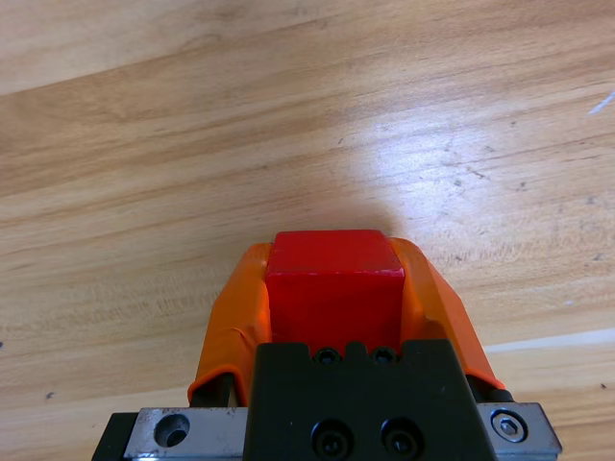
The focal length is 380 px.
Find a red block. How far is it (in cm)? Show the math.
Position in the image: (333, 282)
Endpoints: (268, 293), (402, 289)
Apparent size = √((402 - 268)² + (293 - 289)²) = 134 px
True size ≈ 3.8 cm
Depth = focal length · true size / apparent size = 380 · 3.8 / 134 = 10.8 cm
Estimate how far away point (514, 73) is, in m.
0.128
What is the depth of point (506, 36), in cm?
12.5
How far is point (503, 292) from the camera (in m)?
0.156
